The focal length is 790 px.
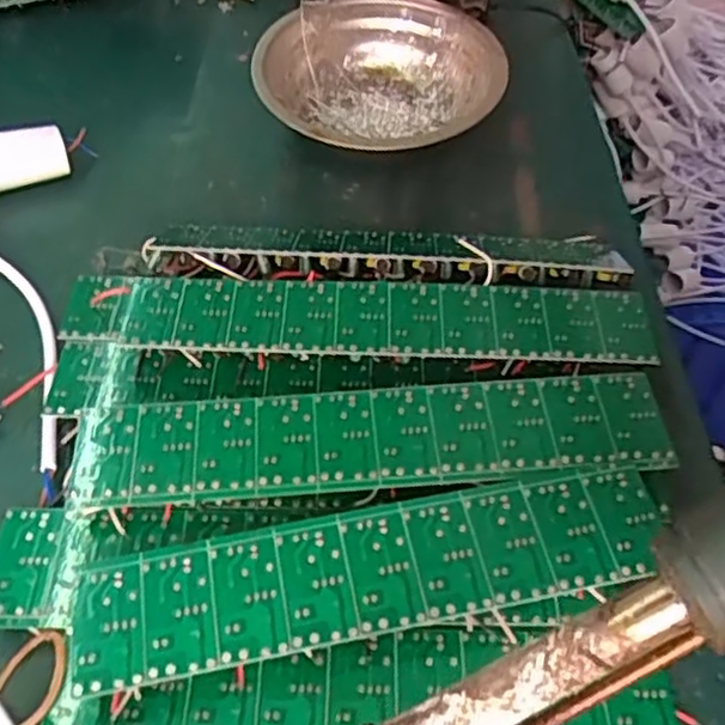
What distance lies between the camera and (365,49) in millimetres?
440

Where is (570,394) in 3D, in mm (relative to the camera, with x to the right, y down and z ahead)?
(75, 11, 289)

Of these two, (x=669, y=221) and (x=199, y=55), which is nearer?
(x=199, y=55)

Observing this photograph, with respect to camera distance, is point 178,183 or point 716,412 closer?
point 178,183

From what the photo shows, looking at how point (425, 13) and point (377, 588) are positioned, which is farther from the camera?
point (425, 13)

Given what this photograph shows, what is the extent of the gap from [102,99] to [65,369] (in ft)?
0.662

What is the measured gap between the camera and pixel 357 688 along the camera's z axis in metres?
0.244

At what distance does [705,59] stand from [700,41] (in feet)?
0.114

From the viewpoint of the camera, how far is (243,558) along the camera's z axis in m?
0.249

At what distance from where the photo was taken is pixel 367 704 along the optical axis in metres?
0.242

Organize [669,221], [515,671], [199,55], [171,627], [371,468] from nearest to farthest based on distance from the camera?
[515,671] → [171,627] → [371,468] → [199,55] → [669,221]

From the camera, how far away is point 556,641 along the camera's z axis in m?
0.183

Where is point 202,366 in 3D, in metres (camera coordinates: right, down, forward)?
(-0.063, 0.001, 0.314)

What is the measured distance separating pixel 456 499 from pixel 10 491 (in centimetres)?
16.4

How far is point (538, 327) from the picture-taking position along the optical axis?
30.7cm

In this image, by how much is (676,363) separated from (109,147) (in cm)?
30.4

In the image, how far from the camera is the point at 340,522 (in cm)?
25.6

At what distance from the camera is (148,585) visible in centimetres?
24.4

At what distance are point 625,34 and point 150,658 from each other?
72.6 centimetres

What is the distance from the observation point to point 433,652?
251 mm

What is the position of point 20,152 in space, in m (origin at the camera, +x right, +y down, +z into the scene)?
(-0.171, -0.105, 0.387)

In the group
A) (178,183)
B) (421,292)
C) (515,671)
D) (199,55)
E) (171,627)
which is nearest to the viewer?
(515,671)

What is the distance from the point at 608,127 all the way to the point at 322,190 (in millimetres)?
561
